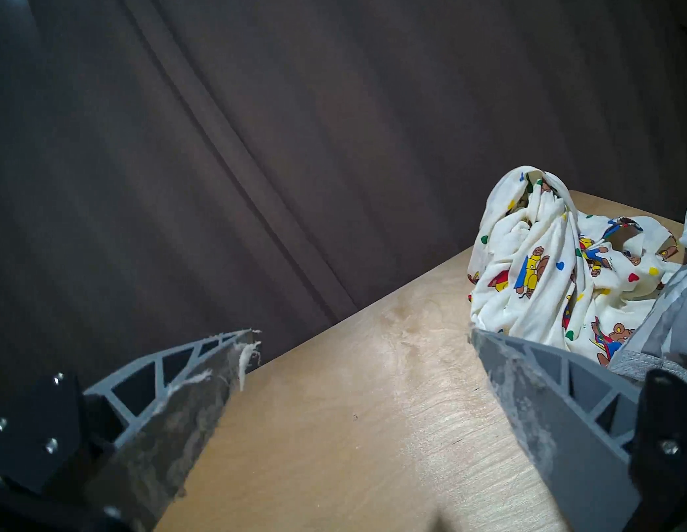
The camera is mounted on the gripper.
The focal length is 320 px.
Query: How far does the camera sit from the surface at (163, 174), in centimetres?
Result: 85.9 cm.
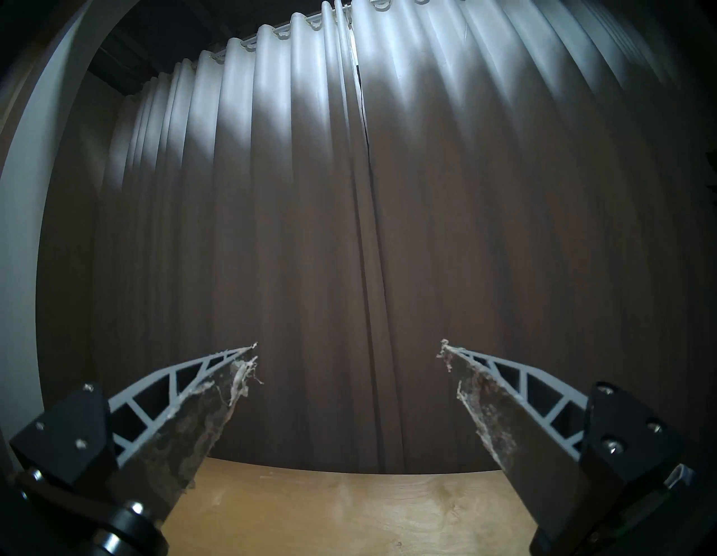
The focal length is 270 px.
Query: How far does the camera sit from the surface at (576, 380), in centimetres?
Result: 88.1 cm.
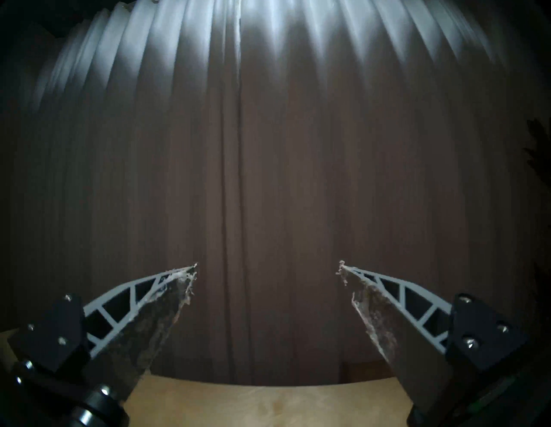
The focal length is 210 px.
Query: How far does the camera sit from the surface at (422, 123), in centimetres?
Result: 92.1 cm.
